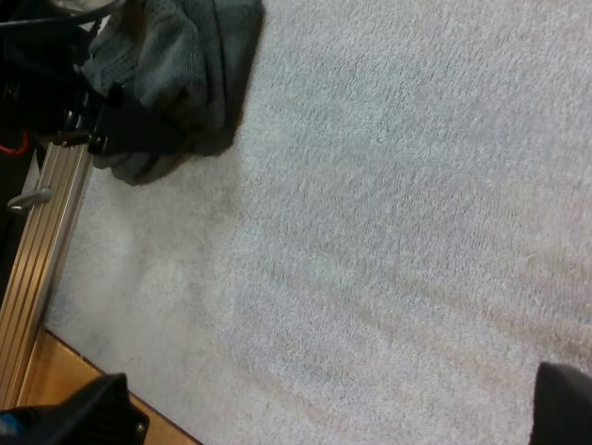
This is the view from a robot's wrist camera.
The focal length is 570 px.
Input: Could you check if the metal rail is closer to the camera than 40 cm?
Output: No
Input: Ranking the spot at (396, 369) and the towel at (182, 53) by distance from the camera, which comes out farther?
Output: The towel at (182, 53) is the farther one.
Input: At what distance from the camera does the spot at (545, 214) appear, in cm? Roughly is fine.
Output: It's roughly 33 cm from the lens.
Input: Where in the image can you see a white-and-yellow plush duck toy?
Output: I don't see any white-and-yellow plush duck toy in this image.
